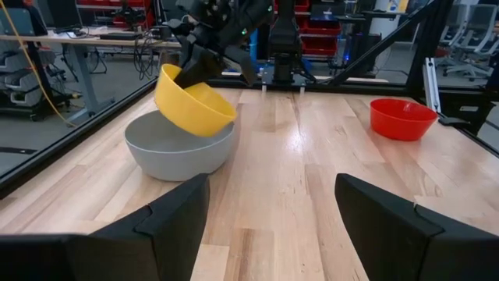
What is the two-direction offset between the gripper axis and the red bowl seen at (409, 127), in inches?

Right: 10.9 inches and down: 3.0 inches

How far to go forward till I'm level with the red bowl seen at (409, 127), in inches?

13.5 inches

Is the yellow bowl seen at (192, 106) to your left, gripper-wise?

Yes

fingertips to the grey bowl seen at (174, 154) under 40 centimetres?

Yes

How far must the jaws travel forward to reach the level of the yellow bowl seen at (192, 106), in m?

0.208 metres

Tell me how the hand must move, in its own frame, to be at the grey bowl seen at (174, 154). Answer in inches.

Left: 4.2 inches, down: 2.5 inches and forward: 7.4 inches

